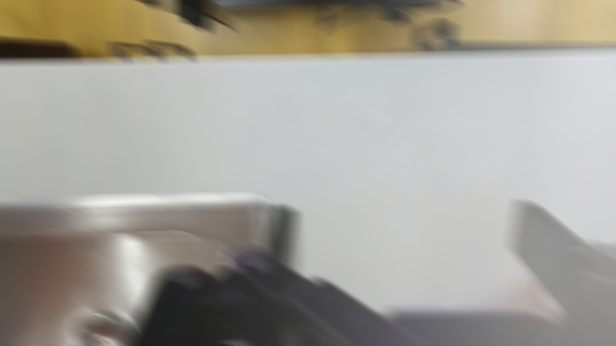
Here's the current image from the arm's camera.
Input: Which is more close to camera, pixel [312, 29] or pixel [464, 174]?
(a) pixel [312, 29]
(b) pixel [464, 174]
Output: (b)
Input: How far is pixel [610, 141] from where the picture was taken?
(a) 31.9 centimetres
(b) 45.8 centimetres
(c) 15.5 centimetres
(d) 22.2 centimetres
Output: (a)
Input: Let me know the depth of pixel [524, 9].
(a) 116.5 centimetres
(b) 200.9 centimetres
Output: (a)
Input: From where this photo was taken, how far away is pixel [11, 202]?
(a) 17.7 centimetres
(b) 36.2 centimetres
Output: (b)
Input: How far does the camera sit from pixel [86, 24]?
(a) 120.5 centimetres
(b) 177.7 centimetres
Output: (a)
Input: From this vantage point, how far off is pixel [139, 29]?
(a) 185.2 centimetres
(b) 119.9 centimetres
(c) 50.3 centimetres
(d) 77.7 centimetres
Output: (b)
